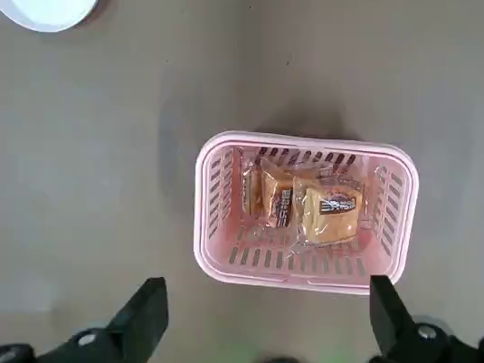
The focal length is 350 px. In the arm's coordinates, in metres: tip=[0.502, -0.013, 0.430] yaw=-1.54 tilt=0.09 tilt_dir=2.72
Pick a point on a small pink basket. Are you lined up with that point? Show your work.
Small pink basket: at (232, 255)
Going straight down, the gripper lands at: (295, 139)
Gap right in the picture ≈ -0.090 m
Gap up in the picture ≈ -0.155 m
Picture right, in the arm's axes = (cos(yaw), sin(yaw)) = (cos(-1.54), sin(-1.54)) = (0.031, -1.000)
Picture up, in the arm's axes = (-sin(yaw), cos(yaw)) = (1.000, 0.031)
Move = gap right · picture right + gap up · picture up = -0.090 · (0.031, -1.000) + (-0.155) · (1.000, 0.031) = (-0.158, 0.085) m
Target = tip + move = (0.502, -0.013) + (-0.158, 0.085) = (0.344, 0.072) m
Length of the move = √((-0.158)² + 0.085²) = 0.179 m
Lined up (within 0.02 m)? 0.179 ≥ 0.02, so no
